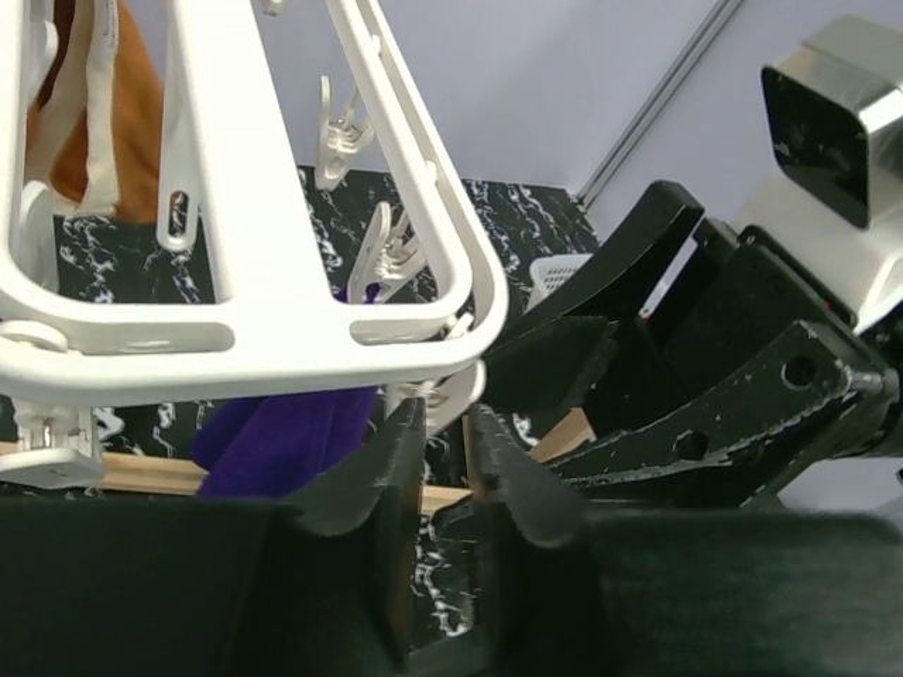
fingertip distance (the white clip peg seen at <449, 391>) (m) ... 0.044
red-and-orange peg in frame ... no
